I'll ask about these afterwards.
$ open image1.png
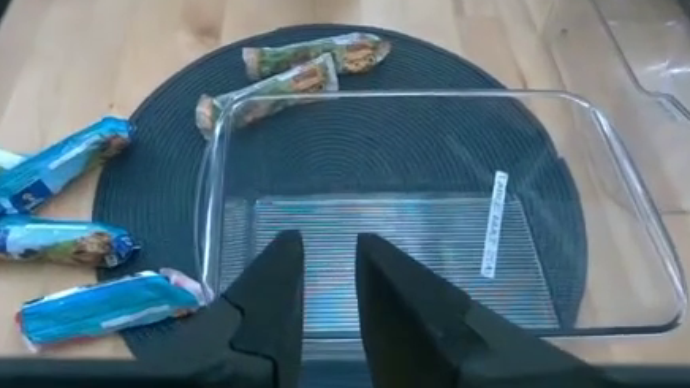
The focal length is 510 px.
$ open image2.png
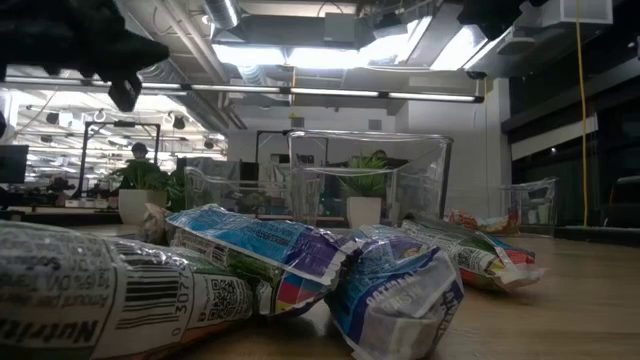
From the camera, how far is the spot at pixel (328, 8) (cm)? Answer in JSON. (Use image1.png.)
{"value_cm": 53.2}
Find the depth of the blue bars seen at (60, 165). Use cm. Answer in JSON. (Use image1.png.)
{"value_cm": 36.7}
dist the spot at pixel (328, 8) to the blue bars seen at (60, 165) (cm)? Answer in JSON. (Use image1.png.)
{"value_cm": 31.0}
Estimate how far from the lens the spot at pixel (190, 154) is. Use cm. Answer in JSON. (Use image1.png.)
{"value_cm": 41.5}
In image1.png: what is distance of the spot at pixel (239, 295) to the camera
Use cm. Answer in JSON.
{"value_cm": 7.4}
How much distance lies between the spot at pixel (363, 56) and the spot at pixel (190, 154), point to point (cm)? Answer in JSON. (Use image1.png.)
{"value_cm": 18.3}
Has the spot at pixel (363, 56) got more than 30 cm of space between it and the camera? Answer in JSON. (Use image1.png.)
{"value": true}
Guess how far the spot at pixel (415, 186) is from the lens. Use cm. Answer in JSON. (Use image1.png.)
{"value_cm": 41.9}
